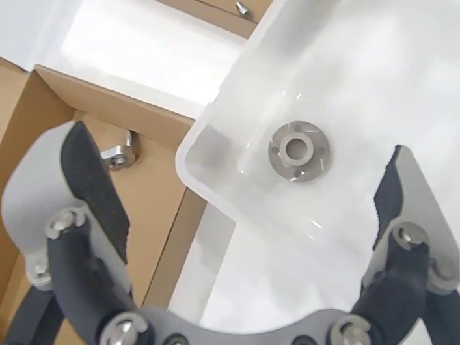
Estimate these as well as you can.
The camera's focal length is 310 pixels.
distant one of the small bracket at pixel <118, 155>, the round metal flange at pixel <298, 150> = the small bracket
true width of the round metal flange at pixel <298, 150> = 5.4 centimeters
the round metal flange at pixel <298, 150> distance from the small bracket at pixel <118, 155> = 18.2 centimeters
